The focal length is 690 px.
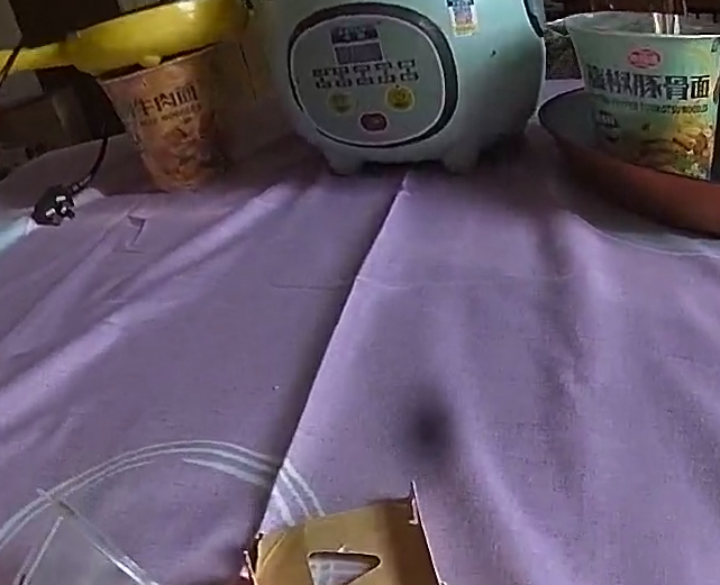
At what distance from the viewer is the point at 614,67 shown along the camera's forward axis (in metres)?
0.388

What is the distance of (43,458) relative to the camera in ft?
0.923

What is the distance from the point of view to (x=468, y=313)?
0.329 metres

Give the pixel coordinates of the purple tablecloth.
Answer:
(594, 407)

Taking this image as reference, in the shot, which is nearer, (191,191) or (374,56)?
(374,56)

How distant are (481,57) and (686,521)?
33.1cm

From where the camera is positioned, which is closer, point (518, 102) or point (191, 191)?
point (518, 102)

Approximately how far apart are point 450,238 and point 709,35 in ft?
0.685

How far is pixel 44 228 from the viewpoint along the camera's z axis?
0.571 metres

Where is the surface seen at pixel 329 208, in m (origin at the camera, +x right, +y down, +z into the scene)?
(-0.019, -0.058, 0.470)

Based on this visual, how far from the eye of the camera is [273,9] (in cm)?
46.7

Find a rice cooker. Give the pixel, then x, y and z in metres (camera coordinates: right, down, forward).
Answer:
[403,47], at (0.032, -0.161, 0.431)

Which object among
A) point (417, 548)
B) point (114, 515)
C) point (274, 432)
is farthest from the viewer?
point (274, 432)

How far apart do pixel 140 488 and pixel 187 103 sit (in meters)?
0.370

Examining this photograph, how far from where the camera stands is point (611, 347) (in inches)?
11.47

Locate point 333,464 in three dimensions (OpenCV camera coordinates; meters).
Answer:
(-0.010, 0.063, 0.250)

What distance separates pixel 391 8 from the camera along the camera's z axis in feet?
1.386

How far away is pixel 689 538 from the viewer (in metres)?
0.197

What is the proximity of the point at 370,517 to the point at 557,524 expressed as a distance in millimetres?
63
